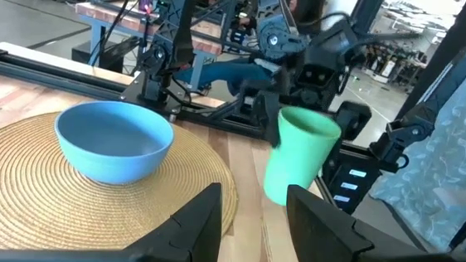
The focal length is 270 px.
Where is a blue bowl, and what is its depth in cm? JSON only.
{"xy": [115, 144], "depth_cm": 42.0}
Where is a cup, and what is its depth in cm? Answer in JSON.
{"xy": [299, 157], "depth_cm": 32.6}
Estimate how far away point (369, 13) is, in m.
0.490
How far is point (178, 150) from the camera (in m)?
0.495
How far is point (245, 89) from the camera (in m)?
0.385
